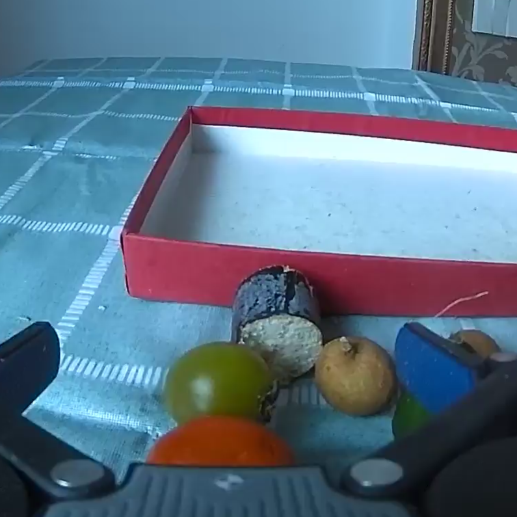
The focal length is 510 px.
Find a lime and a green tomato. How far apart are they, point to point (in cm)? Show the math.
Lime: pixel (407, 416), depth ~ 14.6 cm
Green tomato: pixel (214, 379), depth ~ 14.8 cm
Offset across the image ~ 6.3 cm
Depth offset = 14.8 - 14.6 = 0.2 cm
Total distance = sqrt(offset across the image**2 + depth offset**2) = sqrt(6.3**2 + 0.2**2) = 6.3 cm
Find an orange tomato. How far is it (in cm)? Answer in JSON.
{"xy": [214, 440], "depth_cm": 12.0}
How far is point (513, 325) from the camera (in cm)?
20.8
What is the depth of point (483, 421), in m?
0.072
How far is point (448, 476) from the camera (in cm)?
5.8
